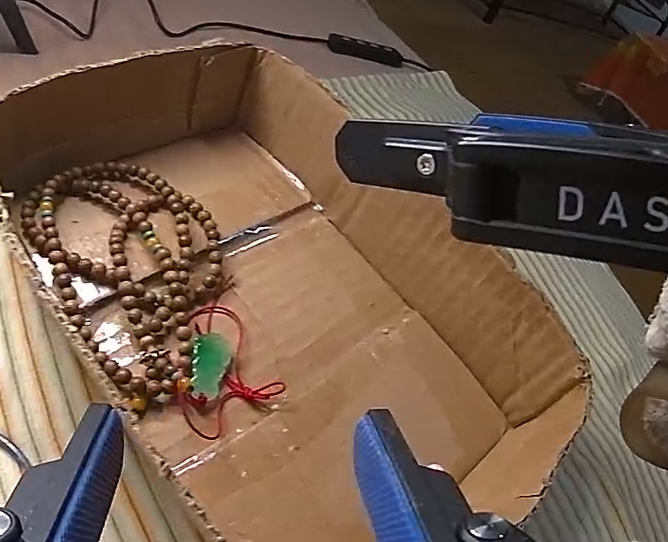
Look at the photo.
### distance from the spot at pixel (639, 37) to the spot at pixel (29, 268)?
[1] 355.6 cm
[2] 162.5 cm
2

### Which is closer: the spot at pixel (550, 438), the spot at pixel (639, 37)?
[1] the spot at pixel (639, 37)
[2] the spot at pixel (550, 438)
2

### Ranking the spot at pixel (29, 268) and the spot at pixel (67, 256) by distance from the camera, which comes out farther?
[1] the spot at pixel (67, 256)
[2] the spot at pixel (29, 268)
1

### How far does the camera sit from the spot at pixel (655, 237)?
[1] 5.7 cm
[2] 8.1 cm
[3] 2.9 cm
[4] 4.1 cm
2

### I need the depth offset of the spot at pixel (455, 410) relative to the spot at pixel (239, 509), please.
[1] 6.3 cm
[2] 16.1 cm
[3] 10.1 cm
1

### The spot at pixel (67, 256) and the spot at pixel (550, 438): distance?
[1] 45.0 cm
[2] 92.4 cm
[3] 21.9 cm
[4] 10.7 cm
3

